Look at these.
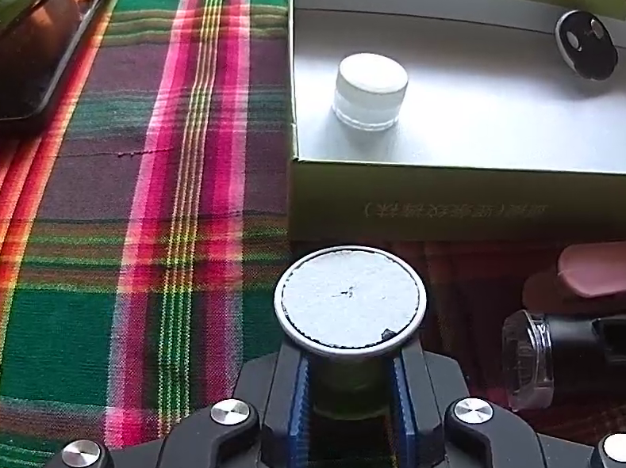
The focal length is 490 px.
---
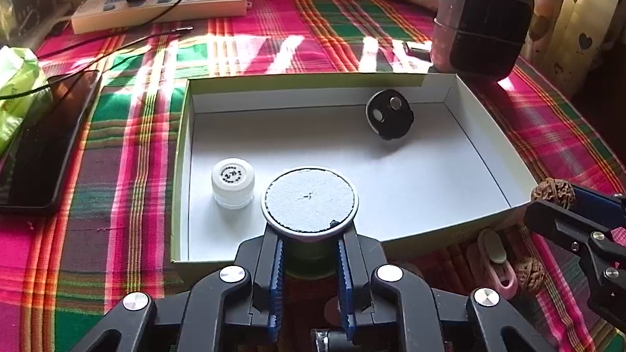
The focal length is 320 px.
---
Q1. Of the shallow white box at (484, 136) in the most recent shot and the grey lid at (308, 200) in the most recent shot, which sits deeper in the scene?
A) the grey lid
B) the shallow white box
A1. B

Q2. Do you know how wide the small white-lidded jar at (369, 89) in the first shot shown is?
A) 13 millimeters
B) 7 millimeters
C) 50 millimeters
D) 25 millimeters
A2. D

